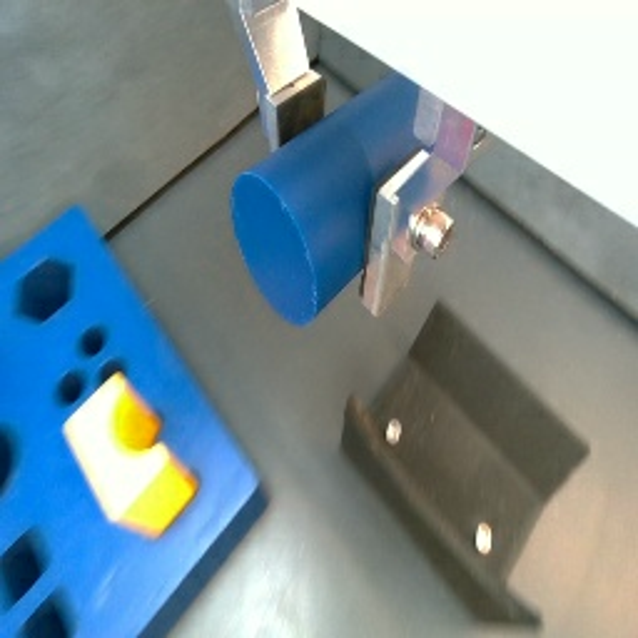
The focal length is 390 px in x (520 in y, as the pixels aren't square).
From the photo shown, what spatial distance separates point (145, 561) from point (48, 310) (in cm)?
18.5

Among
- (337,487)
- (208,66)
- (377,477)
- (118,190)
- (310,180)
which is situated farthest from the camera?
(208,66)

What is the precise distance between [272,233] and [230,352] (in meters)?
0.21

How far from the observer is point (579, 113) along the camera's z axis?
6.1 centimetres

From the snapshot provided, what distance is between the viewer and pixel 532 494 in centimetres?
26.3

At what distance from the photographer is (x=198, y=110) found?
37.8 cm

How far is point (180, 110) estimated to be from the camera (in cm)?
37.0

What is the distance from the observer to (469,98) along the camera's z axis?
74 millimetres

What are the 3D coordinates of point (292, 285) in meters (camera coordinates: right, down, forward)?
(-0.006, -0.009, 0.123)

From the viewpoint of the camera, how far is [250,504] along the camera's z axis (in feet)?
0.77

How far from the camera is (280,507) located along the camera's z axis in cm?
27.1

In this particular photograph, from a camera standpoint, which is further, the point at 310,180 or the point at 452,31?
the point at 310,180

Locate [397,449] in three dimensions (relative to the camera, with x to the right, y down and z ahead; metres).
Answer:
(0.061, 0.068, 0.276)

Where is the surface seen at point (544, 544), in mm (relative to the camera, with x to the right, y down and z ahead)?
(156, 112, 258)

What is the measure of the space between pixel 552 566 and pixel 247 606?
0.20 metres

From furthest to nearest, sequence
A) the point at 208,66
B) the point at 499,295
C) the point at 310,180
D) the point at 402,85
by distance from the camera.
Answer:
the point at 208,66 > the point at 499,295 > the point at 402,85 > the point at 310,180

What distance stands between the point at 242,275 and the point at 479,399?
20.4cm

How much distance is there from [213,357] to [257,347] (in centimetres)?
3.6

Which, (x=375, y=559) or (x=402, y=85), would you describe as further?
(x=375, y=559)

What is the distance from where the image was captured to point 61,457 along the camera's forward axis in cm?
23.5

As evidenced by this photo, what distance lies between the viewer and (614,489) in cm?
27.0

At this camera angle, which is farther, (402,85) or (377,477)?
(377,477)

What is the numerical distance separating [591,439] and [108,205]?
41.9 cm
